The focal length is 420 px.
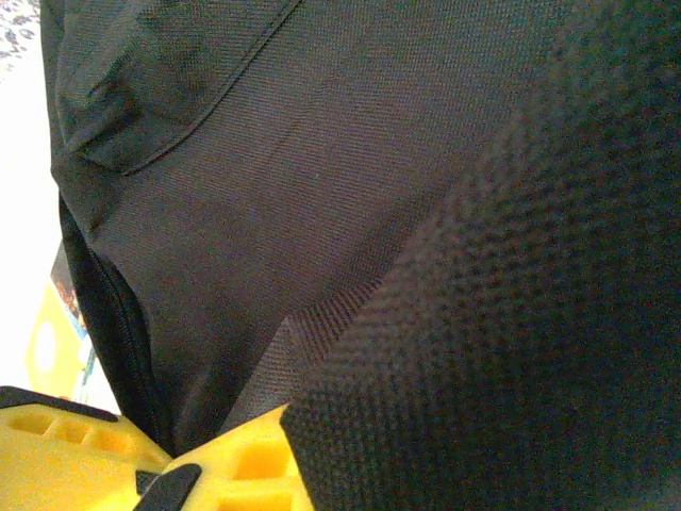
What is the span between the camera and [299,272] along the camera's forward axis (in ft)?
0.480

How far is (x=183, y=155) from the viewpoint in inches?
7.09

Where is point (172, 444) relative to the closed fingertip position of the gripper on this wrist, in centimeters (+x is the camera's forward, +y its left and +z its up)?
(6.6, 6.5, -3.6)

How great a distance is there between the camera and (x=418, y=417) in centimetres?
5.1

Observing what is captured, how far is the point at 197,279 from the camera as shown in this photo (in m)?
0.167

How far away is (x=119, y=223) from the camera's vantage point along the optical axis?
18.8 cm

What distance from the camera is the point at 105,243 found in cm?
18.7

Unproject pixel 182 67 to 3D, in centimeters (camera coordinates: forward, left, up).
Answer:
(17.2, 6.6, 8.0)

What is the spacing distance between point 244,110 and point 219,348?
9.3cm

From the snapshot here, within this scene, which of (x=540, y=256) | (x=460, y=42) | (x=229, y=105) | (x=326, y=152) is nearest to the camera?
(x=540, y=256)

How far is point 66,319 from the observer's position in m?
0.391

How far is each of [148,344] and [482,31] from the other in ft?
0.556

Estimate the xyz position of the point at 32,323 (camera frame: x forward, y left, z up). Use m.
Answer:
(0.450, 0.335, -0.068)

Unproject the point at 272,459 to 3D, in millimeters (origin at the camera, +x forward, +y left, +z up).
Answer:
(71, 12, -34)

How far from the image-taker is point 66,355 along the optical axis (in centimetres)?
38.2

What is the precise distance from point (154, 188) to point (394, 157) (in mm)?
111

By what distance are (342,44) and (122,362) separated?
0.150 metres

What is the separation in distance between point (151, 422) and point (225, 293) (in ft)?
0.193

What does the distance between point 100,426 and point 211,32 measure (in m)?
0.151

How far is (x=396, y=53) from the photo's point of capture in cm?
13.6

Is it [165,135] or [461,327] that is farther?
[165,135]

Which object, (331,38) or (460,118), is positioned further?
(331,38)

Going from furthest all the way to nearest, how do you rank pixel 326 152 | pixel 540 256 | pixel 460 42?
pixel 326 152 → pixel 460 42 → pixel 540 256

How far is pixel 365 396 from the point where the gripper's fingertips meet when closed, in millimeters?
45

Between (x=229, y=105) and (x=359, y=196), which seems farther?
(x=229, y=105)

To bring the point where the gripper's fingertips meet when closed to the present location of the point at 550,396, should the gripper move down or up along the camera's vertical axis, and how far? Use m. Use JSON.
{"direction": "up", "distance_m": 0.020}

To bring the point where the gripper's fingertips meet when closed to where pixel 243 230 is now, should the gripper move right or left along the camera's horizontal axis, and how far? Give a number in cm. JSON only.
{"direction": "left", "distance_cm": 3.8}
